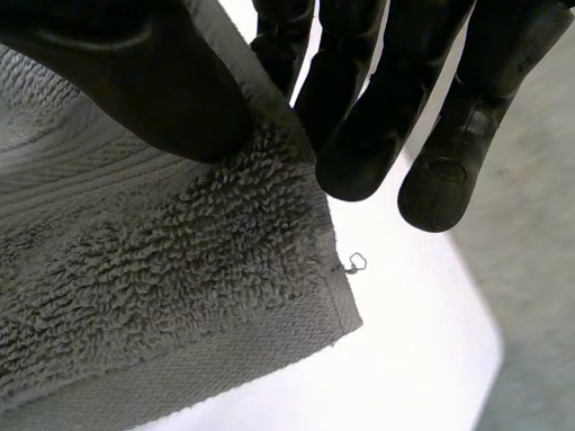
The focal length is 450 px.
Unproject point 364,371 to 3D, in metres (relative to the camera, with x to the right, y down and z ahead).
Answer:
(0.070, 0.144, 0.402)

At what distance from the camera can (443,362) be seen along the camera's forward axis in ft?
1.663

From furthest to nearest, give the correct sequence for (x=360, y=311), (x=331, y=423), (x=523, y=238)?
1. (x=523, y=238)
2. (x=360, y=311)
3. (x=331, y=423)

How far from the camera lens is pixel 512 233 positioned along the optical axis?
606 mm

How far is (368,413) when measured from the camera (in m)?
0.385

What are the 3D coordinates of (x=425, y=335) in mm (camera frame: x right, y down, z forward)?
(159, 138, 501)

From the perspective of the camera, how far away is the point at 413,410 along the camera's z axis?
0.433 metres

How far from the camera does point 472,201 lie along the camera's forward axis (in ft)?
2.055

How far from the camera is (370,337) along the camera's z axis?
43.0 cm

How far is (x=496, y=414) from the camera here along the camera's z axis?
689 millimetres

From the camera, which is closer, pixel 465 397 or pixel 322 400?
pixel 322 400

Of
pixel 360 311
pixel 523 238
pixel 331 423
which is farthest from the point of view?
pixel 523 238

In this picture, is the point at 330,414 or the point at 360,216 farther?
the point at 360,216

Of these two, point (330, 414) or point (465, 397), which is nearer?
point (330, 414)

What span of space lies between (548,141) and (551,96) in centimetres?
5.4

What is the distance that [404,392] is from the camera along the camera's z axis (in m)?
0.434

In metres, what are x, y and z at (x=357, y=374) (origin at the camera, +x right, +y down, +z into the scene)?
(0.063, 0.144, 0.395)

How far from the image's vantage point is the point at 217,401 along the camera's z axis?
29.1 cm

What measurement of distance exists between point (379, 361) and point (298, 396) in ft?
0.387

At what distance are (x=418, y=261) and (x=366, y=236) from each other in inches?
4.14

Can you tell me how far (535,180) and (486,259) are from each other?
0.429 feet

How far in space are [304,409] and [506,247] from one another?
1.369 ft

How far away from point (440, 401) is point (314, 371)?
0.195 metres
